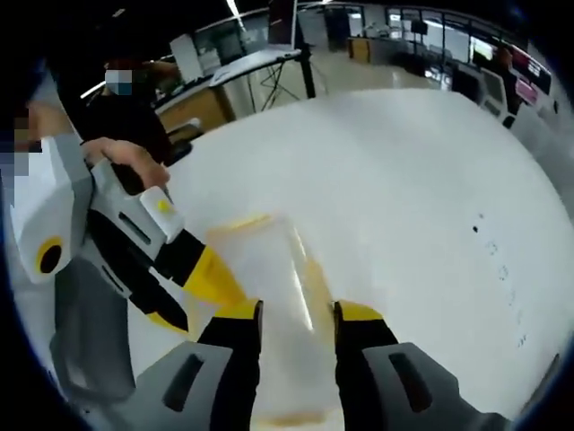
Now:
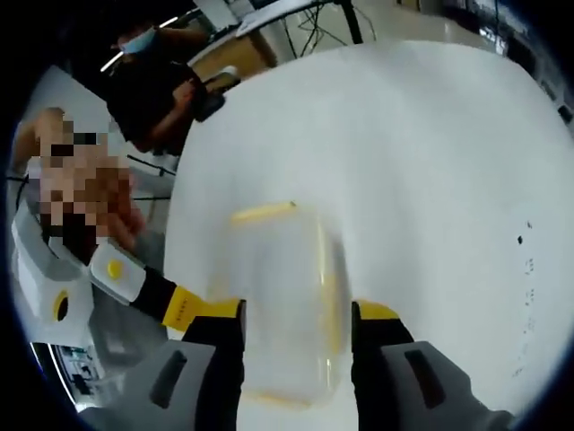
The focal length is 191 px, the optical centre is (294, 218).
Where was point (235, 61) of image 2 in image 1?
[199, 114]
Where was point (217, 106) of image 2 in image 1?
[185, 151]
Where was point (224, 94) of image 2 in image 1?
[191, 142]
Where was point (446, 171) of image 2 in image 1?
[391, 189]
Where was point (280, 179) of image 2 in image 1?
[244, 212]
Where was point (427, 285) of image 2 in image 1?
[393, 283]
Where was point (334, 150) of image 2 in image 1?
[291, 184]
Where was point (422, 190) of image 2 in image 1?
[372, 206]
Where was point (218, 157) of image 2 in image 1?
[185, 197]
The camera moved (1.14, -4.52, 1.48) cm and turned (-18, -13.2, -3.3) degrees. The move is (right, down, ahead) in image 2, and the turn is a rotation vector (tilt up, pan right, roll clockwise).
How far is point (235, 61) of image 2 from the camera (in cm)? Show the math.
Same point in image 1: (199, 114)
Lens distortion: too large to triangulate
Depth ≈ 120.8 cm
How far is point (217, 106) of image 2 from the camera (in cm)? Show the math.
Same point in image 1: (185, 151)
Lens distortion: too large to triangulate
Depth ≈ 39.6 cm
